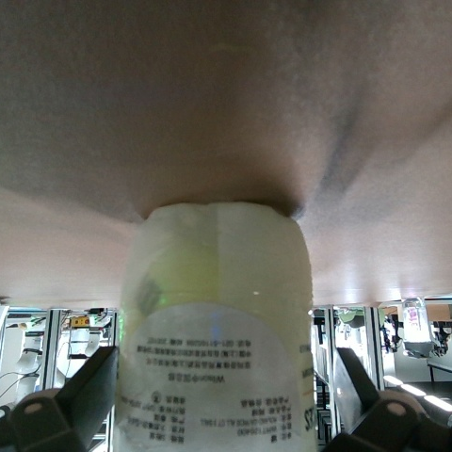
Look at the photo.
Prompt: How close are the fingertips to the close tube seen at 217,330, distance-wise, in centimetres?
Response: I'd put it at 6.5cm.

